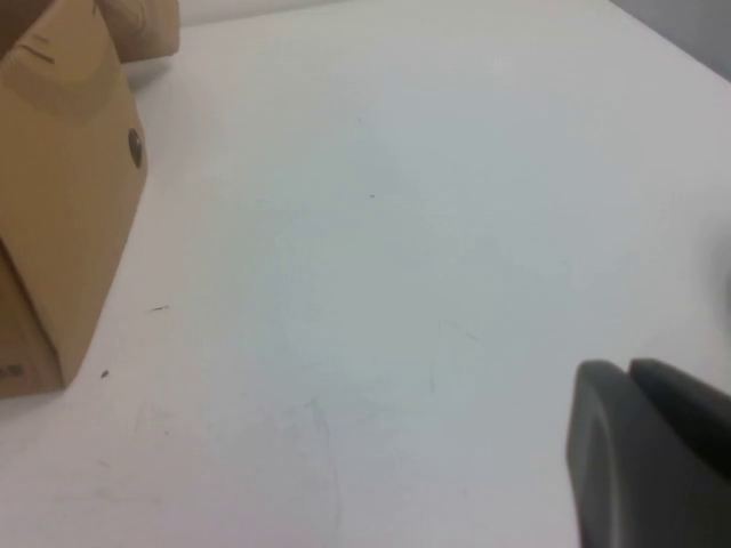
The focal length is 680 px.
Compared with point [671, 123], is point [338, 405] closer to the camera? Return a boolean. True
Next: point [496, 152] or the shoe box at [57, 228], which is closer to the camera? Use a full sentence. Of the shoe box at [57, 228] and point [496, 152], the one nearer the lens is the shoe box at [57, 228].
Depth reading at point [523, 160]? Round it. Use a full sentence. From the viewpoint of this photo, point [523, 160] is 45 cm away.
How do point [398, 348] and point [270, 466] compare, which is closer to the camera? Use a full sentence. Comparing how far point [398, 348] and point [270, 466] are from the camera, the nearer is point [270, 466].
Report the depth value at point [213, 516]. Round it. Use a full sentence. Seen from the camera, point [213, 516] lies at a depth of 26 cm.
